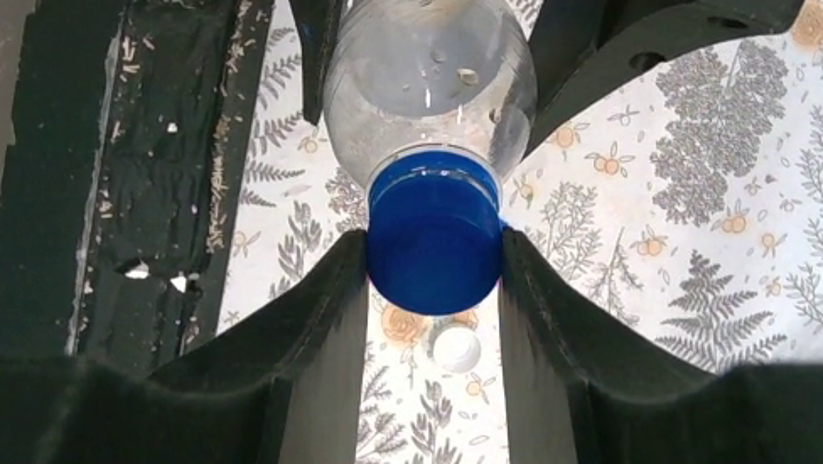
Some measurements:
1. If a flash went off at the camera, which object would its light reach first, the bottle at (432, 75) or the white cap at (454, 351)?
the bottle
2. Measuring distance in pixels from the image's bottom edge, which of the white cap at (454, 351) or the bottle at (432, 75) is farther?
the bottle
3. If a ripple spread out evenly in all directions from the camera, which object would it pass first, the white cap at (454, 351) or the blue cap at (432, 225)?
the blue cap
